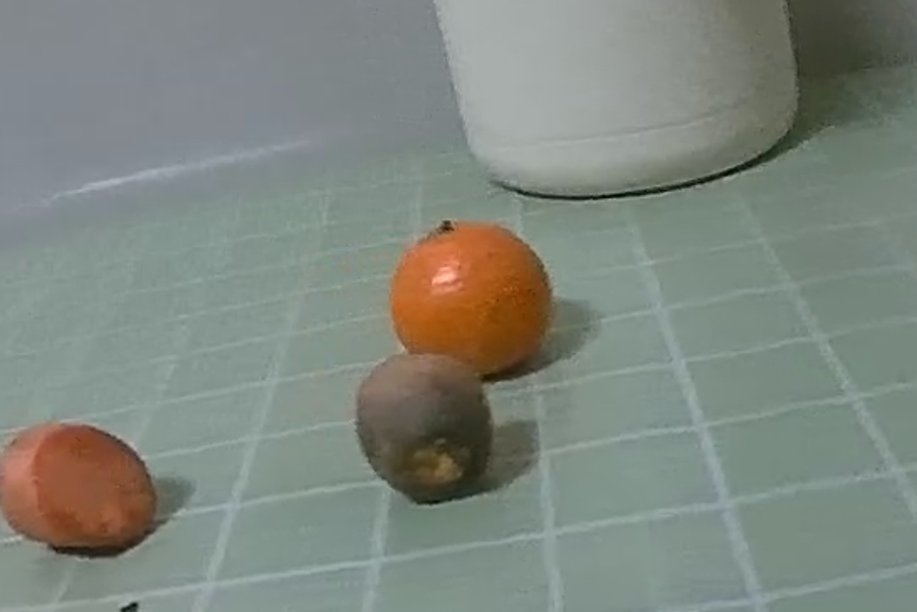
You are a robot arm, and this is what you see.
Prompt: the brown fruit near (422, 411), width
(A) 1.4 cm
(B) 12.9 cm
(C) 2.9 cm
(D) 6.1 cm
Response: (C)

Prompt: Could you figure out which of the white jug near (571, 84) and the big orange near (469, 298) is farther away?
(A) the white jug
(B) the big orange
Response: (A)

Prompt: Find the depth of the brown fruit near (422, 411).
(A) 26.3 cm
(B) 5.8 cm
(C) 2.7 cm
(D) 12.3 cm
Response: (A)

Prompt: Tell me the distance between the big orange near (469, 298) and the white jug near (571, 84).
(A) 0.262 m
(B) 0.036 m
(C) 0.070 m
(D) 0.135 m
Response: (D)

